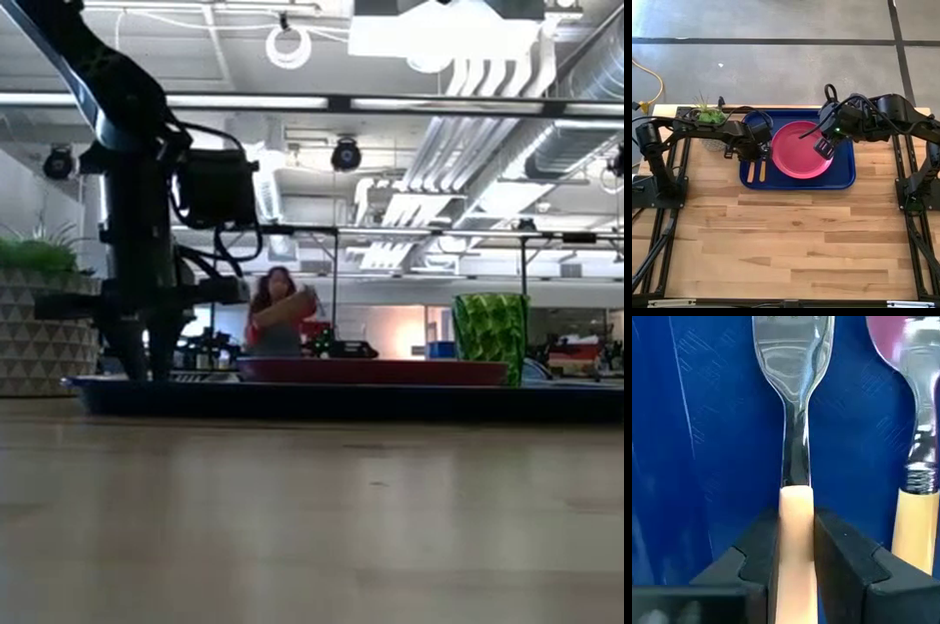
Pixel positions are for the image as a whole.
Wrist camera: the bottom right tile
The z-distance from the camera to the point at [821, 429] is eleven centimetres.
The fork at [793, 347] and the spoon at [923, 356] sit about four centimetres from each other.
As far as I can tell, the fork at [793, 347] is nine centimetres from the camera.
The distance between the lens and the point at [889, 395] is eleven centimetres.
In camera coordinates, the spoon at [923, 356] has a depth of nine centimetres.
A string stretched from the point at [806, 559] to the point at [889, 395] would measure six centimetres.
